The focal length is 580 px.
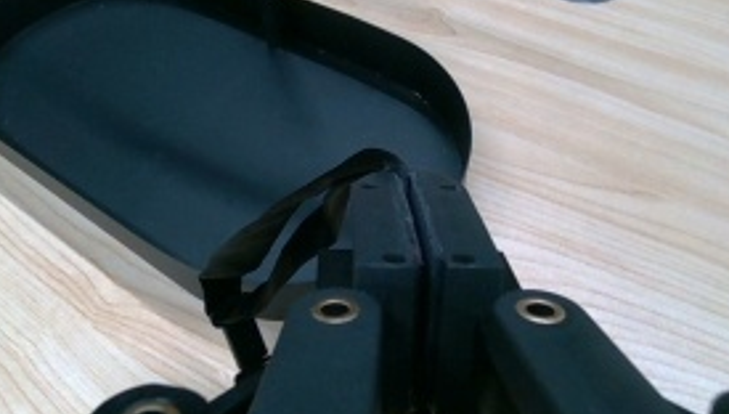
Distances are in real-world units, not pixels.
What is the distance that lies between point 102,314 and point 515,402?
0.209m

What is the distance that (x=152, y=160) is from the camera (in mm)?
280

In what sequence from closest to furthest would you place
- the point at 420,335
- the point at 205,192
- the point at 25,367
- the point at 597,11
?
the point at 420,335, the point at 25,367, the point at 205,192, the point at 597,11

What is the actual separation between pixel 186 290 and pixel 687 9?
32.3cm

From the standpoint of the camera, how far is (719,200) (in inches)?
10.10

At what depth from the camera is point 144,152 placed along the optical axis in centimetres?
28.3

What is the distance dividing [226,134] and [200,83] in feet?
0.144

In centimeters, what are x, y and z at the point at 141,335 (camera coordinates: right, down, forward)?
(-8.8, 5.1, 22.7)

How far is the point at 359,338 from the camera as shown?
67mm

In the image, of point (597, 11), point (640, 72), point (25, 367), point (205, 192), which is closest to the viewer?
point (25, 367)

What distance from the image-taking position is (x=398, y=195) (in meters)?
0.107

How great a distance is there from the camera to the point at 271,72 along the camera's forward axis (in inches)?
12.44

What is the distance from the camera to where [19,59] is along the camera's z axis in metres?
0.333

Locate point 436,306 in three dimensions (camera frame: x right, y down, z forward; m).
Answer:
(0.010, 0.014, 0.082)

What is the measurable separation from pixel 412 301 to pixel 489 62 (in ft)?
0.861

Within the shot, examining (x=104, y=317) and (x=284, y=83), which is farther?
(x=284, y=83)

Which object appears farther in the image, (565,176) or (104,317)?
(565,176)

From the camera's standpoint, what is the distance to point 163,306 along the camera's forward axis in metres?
0.234

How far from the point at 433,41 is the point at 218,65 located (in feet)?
0.403

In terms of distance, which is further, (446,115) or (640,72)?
(640,72)

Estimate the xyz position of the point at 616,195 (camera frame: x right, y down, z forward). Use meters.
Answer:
(0.113, -0.005, 0.260)

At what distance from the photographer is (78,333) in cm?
22.9

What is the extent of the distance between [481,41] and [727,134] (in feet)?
0.441
